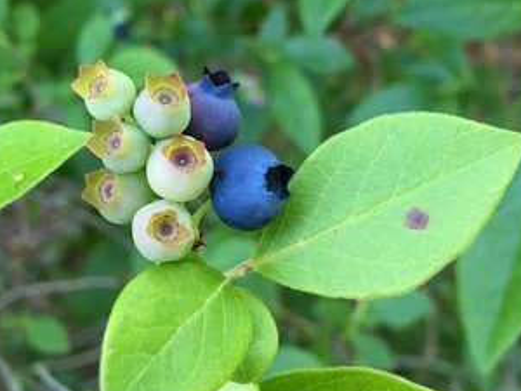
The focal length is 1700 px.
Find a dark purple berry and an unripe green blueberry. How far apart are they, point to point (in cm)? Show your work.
Dark purple berry: pixel (214, 110), depth ~ 22.4 cm
Unripe green blueberry: pixel (117, 195), depth ~ 22.2 cm
Offset across the image ~ 1.7 cm
Depth offset = 22.4 - 22.2 = 0.2 cm
Straight-line distance = sqrt(offset across the image**2 + depth offset**2) = sqrt(1.7**2 + 0.2**2) = 1.7 cm
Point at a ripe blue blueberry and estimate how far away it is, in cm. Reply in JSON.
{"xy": [249, 186], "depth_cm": 21.9}
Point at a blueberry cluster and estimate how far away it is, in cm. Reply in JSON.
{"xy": [174, 159], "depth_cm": 21.5}
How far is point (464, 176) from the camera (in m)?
0.218
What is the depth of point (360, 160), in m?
0.226
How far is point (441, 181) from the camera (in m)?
0.220
